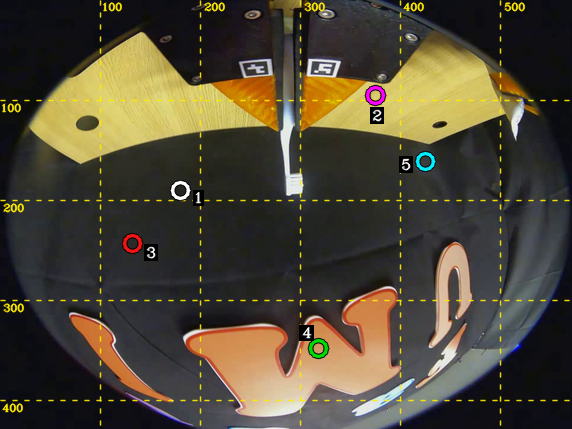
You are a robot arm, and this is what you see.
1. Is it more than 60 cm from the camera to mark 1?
no
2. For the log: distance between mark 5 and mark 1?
64.3 cm
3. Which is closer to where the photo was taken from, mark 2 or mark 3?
mark 3
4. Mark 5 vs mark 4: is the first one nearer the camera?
no
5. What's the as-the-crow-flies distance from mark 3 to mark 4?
33.5 cm
